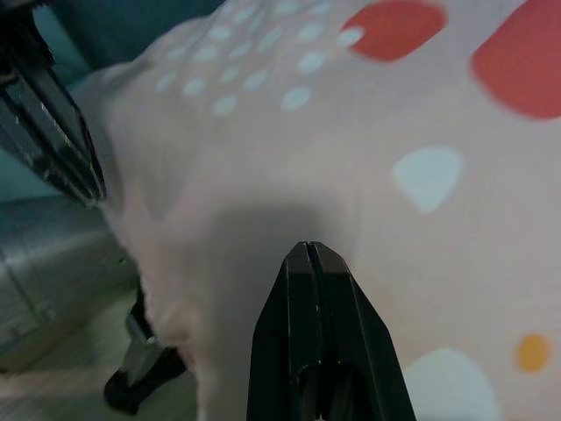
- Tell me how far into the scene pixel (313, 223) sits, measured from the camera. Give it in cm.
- Looks like 12 centimeters.
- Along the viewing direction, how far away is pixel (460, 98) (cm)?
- Close to 12 centimeters.
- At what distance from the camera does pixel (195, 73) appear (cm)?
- 18 centimeters, roughly.
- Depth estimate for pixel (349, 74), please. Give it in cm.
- Its depth is about 14 centimeters.
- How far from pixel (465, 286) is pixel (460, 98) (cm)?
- 6 centimeters or so.
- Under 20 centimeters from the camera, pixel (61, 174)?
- Yep.
